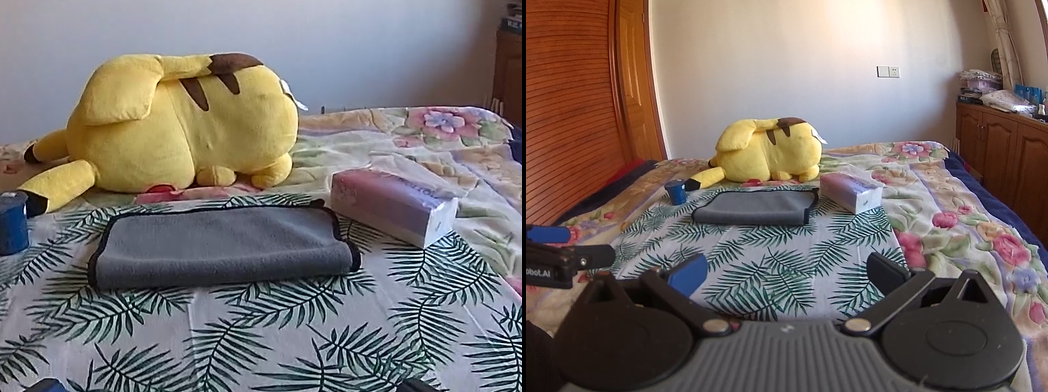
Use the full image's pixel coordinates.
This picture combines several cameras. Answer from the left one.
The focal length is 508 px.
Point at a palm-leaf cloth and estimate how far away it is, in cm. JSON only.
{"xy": [230, 353], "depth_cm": 44.4}
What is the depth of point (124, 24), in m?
1.615
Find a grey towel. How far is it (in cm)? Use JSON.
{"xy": [223, 248], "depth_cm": 58.9}
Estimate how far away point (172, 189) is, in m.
0.807
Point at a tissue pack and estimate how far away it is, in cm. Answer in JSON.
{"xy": [393, 207], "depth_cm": 61.7}
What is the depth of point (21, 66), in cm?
163.6
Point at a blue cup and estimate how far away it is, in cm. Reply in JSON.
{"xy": [4, 224], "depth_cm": 58.2}
